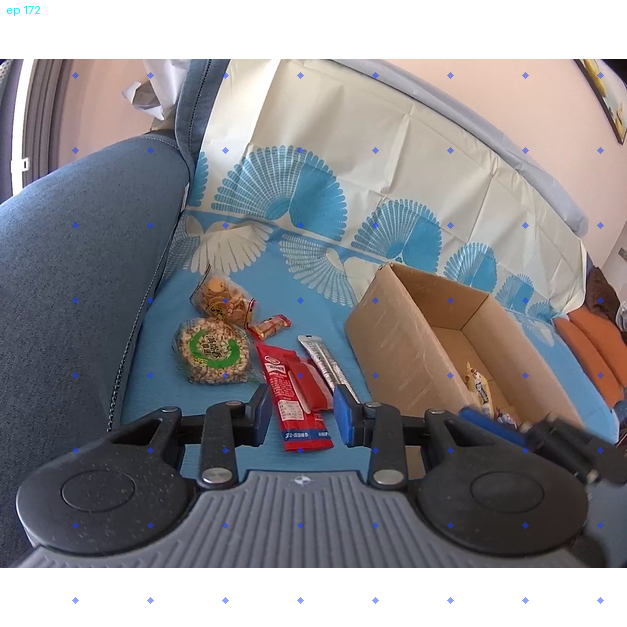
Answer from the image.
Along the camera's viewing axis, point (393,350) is 35 cm out.
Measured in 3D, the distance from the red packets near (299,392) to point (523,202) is 93 cm.
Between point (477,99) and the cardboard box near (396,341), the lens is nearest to the cardboard box near (396,341).
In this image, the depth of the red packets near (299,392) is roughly 32 cm.
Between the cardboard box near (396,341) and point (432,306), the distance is 18 cm.
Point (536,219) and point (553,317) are 57 cm apart.
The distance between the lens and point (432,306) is 47 cm.
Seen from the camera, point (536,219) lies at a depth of 72 cm.
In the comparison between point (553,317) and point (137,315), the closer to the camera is point (137,315).
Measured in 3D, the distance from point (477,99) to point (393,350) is 88 cm.
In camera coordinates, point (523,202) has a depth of 68 cm.
